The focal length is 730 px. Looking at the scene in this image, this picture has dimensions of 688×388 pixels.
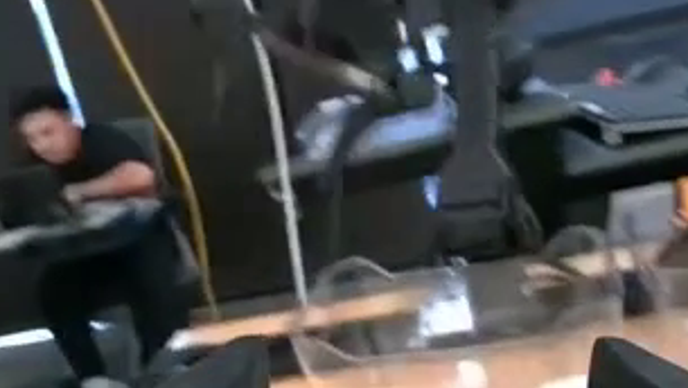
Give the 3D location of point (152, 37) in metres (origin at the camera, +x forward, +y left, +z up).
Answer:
(2.995, 0.776, 0.628)

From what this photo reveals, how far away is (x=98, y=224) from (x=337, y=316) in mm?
1463

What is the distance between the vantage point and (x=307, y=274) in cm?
107.7

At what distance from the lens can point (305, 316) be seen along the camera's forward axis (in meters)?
0.826

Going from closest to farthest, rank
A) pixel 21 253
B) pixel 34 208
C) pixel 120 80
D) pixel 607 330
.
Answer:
1. pixel 607 330
2. pixel 21 253
3. pixel 34 208
4. pixel 120 80

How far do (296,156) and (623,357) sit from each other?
104.4cm

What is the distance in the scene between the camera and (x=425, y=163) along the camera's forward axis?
1.049 meters

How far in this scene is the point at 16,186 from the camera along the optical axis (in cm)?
238.7

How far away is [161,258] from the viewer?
250.7 centimetres

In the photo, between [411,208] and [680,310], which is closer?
[680,310]

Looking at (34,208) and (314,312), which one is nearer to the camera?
(314,312)

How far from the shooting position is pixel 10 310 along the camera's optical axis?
3.283m

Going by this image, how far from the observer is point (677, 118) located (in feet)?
3.514

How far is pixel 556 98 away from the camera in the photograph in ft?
3.679

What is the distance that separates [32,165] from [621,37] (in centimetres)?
246.9

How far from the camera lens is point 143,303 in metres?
2.515

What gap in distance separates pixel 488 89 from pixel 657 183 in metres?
0.460

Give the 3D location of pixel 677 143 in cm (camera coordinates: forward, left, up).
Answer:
(102.1, -46.3, 6.9)

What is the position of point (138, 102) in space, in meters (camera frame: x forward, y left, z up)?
(3.058, 0.853, 0.374)

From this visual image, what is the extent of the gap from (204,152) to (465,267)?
97.81 inches

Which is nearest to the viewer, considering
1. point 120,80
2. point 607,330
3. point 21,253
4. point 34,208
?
point 607,330

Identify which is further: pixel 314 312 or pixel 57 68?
pixel 57 68

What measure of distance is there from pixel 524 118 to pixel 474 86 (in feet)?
1.302
